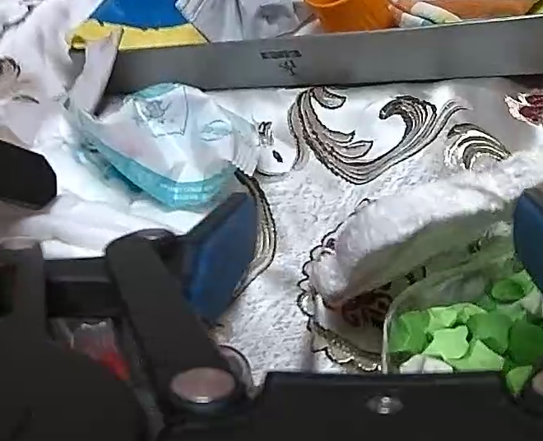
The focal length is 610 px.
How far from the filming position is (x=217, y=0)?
1.021 ft

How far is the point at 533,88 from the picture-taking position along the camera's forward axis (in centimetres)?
23.7

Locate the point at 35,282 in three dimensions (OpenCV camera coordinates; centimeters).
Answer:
(-3.3, 1.0, 8.2)

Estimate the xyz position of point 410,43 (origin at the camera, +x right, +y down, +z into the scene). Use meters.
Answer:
(0.060, -0.077, 0.255)

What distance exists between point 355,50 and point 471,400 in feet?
0.760

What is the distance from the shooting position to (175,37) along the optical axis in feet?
1.199

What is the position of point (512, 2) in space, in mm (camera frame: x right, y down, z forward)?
(109, -97, 250)

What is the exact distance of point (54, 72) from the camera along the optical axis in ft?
1.169

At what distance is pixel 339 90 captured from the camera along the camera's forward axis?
0.275 meters

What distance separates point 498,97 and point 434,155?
1.73 inches

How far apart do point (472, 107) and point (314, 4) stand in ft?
0.315

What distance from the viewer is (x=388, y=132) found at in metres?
0.242

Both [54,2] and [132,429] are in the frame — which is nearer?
[132,429]

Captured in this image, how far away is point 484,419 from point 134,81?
309mm

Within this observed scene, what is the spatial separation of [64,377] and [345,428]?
2.8 centimetres

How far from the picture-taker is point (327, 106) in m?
0.265

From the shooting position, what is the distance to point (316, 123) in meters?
0.258

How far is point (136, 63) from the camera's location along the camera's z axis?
32.4 cm

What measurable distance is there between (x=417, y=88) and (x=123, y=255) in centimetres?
20.0

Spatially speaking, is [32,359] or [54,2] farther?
[54,2]
